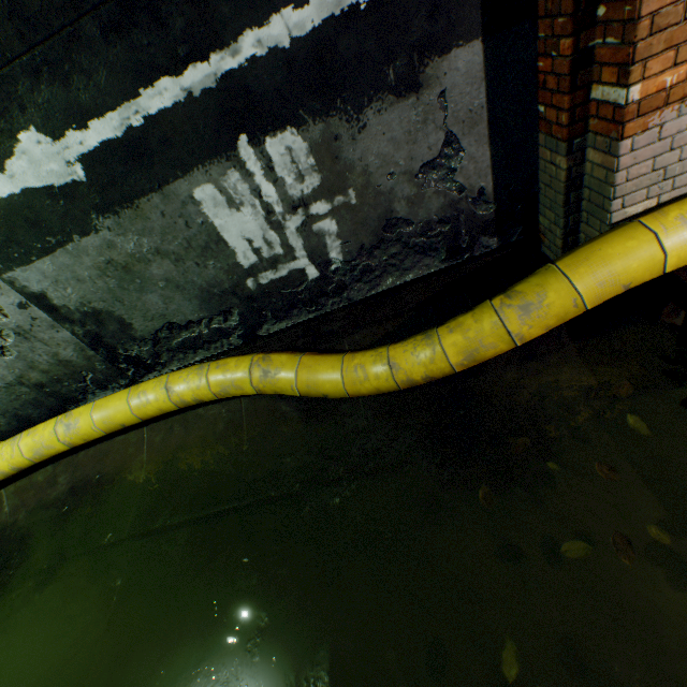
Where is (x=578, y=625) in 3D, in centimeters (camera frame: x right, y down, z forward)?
(127, 153, 187)

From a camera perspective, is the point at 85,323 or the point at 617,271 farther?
the point at 85,323

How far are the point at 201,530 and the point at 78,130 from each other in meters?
3.29

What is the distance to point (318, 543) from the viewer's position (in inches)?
105

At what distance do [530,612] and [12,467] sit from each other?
512 cm

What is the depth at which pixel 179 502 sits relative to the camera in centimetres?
329

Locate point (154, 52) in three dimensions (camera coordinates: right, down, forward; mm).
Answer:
(-1139, -1752, 2064)

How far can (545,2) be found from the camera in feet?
6.58

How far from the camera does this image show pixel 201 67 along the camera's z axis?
2.14m

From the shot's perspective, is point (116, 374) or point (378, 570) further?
point (116, 374)

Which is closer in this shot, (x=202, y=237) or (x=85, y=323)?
(x=202, y=237)

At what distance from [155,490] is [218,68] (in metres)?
3.68

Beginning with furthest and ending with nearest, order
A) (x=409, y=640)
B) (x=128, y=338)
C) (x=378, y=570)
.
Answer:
(x=128, y=338) > (x=378, y=570) > (x=409, y=640)

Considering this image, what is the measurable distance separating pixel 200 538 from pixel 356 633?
1.65 meters

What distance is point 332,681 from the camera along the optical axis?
2.09 metres

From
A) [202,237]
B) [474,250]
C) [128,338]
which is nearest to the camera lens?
[202,237]

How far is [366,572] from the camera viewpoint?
7.93 ft

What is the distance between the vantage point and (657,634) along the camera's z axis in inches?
68.5

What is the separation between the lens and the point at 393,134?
252 cm

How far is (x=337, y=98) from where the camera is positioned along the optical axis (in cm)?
234

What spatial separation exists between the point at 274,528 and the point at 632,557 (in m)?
2.41

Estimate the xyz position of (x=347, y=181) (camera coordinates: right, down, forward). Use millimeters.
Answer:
(30, -1276, 2713)

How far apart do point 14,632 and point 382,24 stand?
5734 mm
